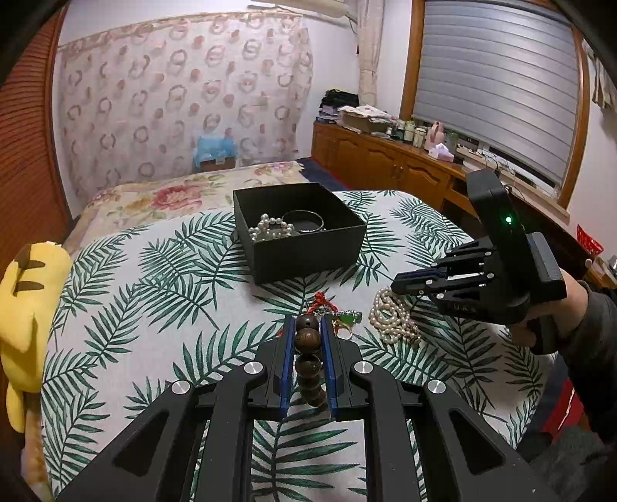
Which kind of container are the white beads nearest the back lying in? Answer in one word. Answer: Box
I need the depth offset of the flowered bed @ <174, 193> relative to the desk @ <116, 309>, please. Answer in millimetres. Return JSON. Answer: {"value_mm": 850}
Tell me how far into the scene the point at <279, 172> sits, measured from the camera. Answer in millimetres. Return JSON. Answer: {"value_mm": 1332}
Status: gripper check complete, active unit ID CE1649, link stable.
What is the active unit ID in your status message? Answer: Unit ID CE1649
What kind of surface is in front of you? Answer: It is a surface covered with a white cloth printed with green leaves.
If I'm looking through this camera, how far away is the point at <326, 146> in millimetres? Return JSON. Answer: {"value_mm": 2032}
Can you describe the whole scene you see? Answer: You are in a room with a curtain on the back wall, a wooden cabinet counter and a window with a closed blind. In front of you are an open box and some beaded jewellery, and your gripper holds a string of dark beads. On the right, a person's hand holds another black gripper device, and a yellow plush toy is at the left.
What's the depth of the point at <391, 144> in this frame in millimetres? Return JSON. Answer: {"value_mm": 1429}
